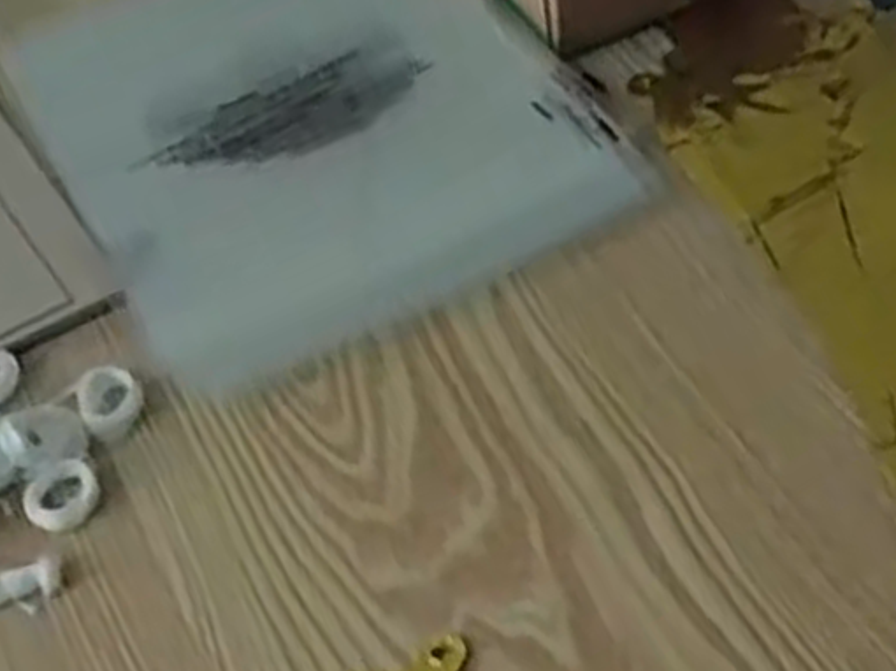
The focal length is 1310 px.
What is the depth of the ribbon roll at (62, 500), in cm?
45.9
